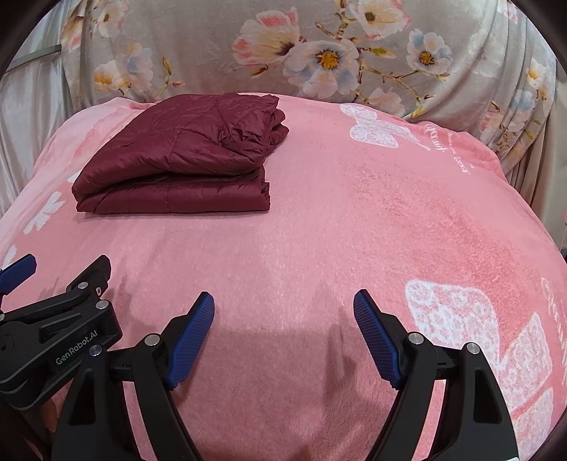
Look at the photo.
Prompt: how far away is point <177, 360> from the camera in this shot
Response: 6.6 cm.

Prompt: How far into the scene is point <146, 108>, counting from the camera?
Response: 53.2 cm.

Prompt: For this image, determine the depth of point <441, 190>.
Response: 27.5 cm.

Prompt: Looking at this photo, what's the depth of point <470, 244>?
Response: 19.1 cm.

Prompt: So is point <129, 117> further from the camera than 100 cm, would you say? Answer yes or no.
Response: No.

Prompt: Determine whether point <233, 51> or point <317, 320> is closer to the camera.
Response: Point <317, 320>.

